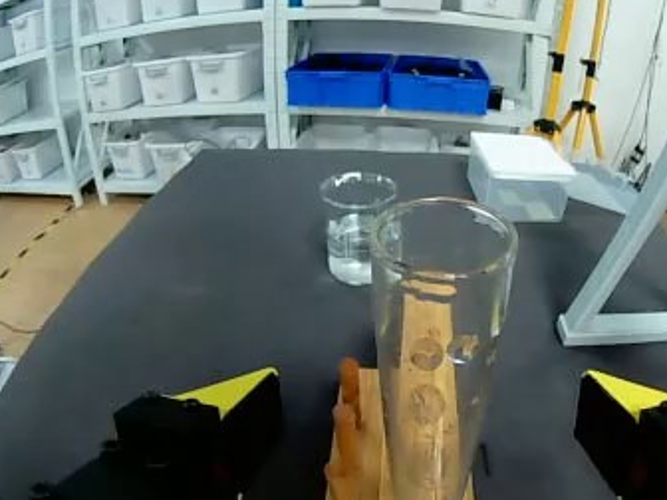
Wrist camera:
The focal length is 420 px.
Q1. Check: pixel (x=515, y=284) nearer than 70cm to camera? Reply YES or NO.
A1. YES

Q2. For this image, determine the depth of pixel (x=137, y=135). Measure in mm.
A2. 2157mm

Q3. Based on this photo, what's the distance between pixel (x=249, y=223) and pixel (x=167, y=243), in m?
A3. 0.098m

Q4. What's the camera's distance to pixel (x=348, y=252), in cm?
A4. 35.9cm

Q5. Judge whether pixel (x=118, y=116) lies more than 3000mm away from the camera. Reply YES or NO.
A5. NO

